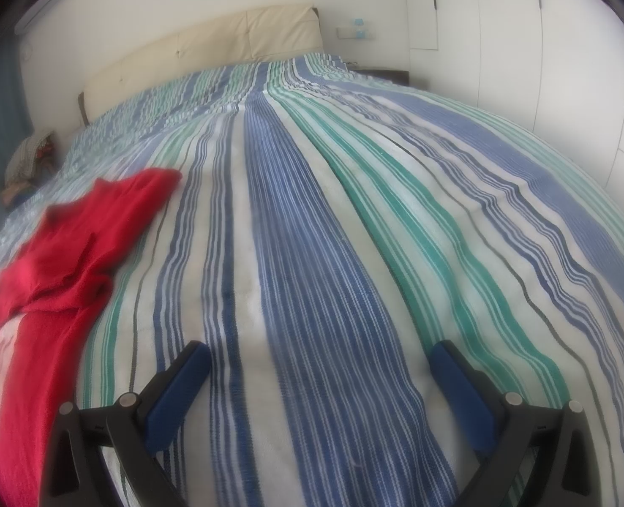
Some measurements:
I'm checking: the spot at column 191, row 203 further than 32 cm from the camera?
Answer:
Nope
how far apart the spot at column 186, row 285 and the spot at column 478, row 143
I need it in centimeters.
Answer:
27.2
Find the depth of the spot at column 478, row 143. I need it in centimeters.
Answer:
20.1
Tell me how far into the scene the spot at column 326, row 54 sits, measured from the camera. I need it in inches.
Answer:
43.8
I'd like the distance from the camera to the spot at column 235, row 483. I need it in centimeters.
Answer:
6.1
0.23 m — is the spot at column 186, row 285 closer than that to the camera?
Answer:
Yep
